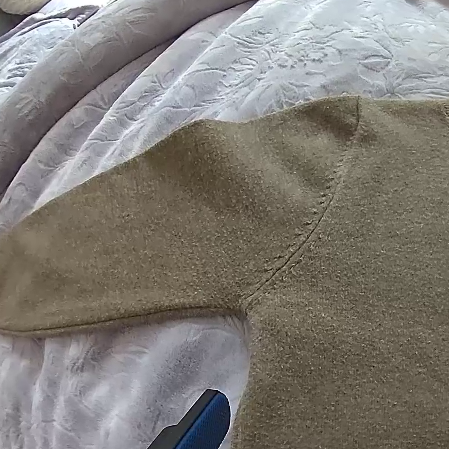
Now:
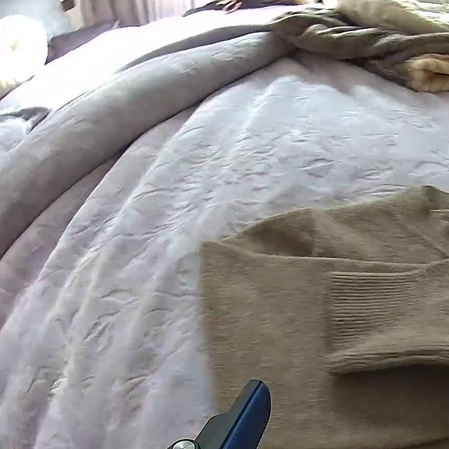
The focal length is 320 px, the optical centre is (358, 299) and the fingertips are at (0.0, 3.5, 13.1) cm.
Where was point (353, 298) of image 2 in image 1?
[387, 183]
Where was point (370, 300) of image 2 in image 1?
[403, 189]
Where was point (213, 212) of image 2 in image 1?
[263, 90]
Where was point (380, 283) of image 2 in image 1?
[416, 173]
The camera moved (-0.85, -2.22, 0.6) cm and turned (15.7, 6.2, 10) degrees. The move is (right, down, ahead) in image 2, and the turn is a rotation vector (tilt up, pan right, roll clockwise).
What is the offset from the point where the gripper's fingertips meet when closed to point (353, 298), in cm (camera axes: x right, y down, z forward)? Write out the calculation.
In image 1: (387, 183)
Lens distortion: too large to triangulate
Depth by eye ≈ 21.8 cm
Right of the camera = (x − centre x) × depth ÷ focal length = (353 − 358) × 21.8 ÷ 320 = -0.3 cm
Down from the camera = (y − centre y) × depth ÷ focal length = (298 − 299) × 21.8 ÷ 320 = -0.1 cm
From the fingertips = (right, down, depth) − fingertips = (-0.3, -0.1, 21.8) − (0.0, 3.5, 13.1) = (-0.3, -3.6, 8.7) cm
Between the fingers? no
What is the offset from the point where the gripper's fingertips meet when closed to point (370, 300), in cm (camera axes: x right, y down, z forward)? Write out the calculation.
In image 1: (403, 189)
Lens distortion: too large to triangulate
Depth by eye ≈ 21.6 cm
Right of the camera = (x − centre x) × depth ÷ focal length = (370 − 358) × 21.6 ÷ 320 = 0.8 cm
Down from the camera = (y − centre y) × depth ÷ focal length = (300 − 299) × 21.6 ÷ 320 = 0.1 cm
From the fingertips = (right, down, depth) − fingertips = (0.8, 0.1, 21.6) − (0.0, 3.5, 13.1) = (0.8, -3.4, 8.5) cm
Between the fingers? no
